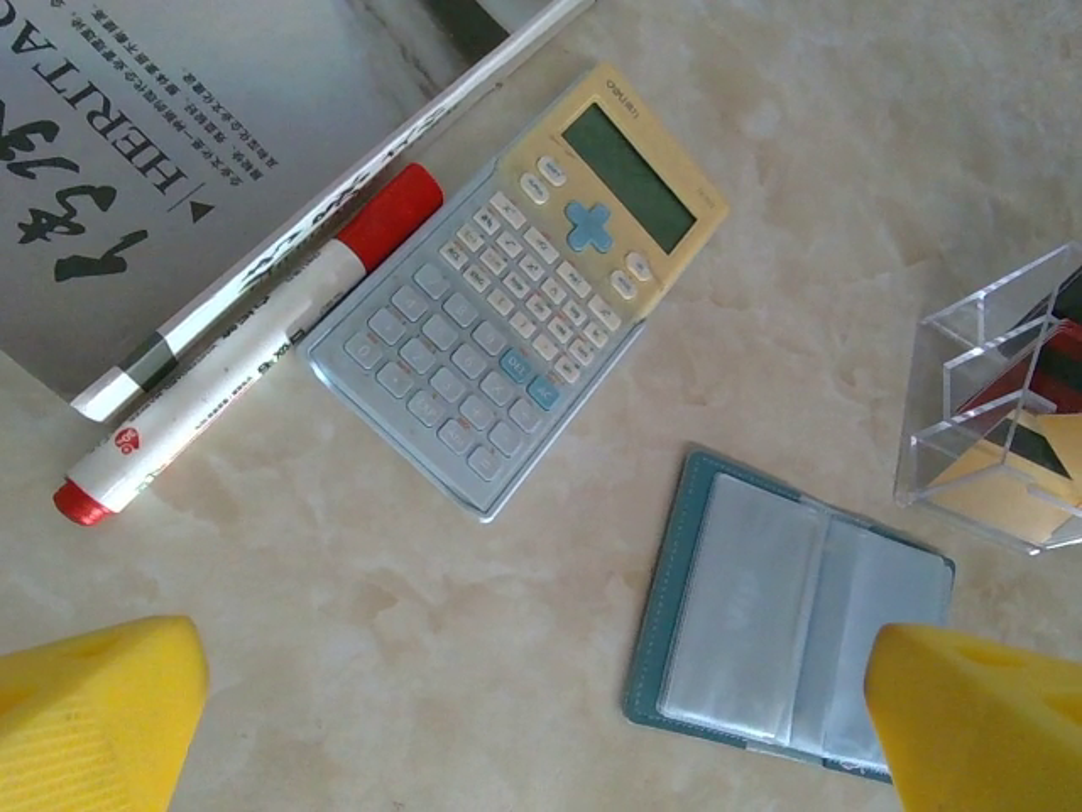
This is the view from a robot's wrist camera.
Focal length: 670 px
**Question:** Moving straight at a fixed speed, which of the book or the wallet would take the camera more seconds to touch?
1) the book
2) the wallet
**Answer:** 2

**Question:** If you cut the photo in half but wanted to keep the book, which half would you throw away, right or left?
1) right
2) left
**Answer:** 1

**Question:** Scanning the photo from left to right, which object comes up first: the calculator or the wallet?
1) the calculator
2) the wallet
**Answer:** 1

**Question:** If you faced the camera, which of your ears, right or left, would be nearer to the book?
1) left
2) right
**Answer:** 2

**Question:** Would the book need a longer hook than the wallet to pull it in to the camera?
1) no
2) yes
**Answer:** 1

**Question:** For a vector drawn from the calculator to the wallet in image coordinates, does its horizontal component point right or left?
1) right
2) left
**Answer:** 1

